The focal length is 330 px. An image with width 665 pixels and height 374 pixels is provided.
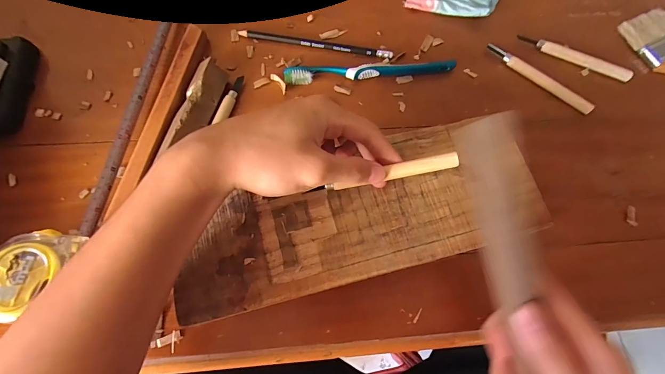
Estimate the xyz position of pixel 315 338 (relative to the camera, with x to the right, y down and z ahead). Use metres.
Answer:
(-0.014, 0.127, 0.274)

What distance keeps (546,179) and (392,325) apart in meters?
0.215

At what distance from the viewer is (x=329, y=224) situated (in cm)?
26.5

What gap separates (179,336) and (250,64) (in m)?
0.278

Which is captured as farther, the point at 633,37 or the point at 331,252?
the point at 633,37

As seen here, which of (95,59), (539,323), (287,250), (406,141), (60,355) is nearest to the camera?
(60,355)

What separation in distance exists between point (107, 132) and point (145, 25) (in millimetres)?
142

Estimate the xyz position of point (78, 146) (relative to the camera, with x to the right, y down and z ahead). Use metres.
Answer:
(-0.250, -0.040, 0.320)

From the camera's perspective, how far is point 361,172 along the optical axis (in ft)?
0.783

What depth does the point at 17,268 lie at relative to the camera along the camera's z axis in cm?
24.9

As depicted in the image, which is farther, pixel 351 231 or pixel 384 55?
pixel 384 55

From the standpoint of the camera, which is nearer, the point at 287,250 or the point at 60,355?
the point at 60,355

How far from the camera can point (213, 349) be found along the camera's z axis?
10.61 inches

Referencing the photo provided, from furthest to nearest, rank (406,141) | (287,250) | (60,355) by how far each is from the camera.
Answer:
1. (406,141)
2. (287,250)
3. (60,355)

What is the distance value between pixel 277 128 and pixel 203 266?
12.6cm

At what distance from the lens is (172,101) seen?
1.061 ft

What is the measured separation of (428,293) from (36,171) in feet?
1.267

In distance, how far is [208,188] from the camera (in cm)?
19.8

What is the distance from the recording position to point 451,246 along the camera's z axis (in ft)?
0.862

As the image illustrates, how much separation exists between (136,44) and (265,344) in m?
0.345

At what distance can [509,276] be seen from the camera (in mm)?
237

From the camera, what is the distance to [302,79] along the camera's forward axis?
1.138 feet

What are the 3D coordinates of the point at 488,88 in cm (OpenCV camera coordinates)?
(17.4, -11.0, 36.2)
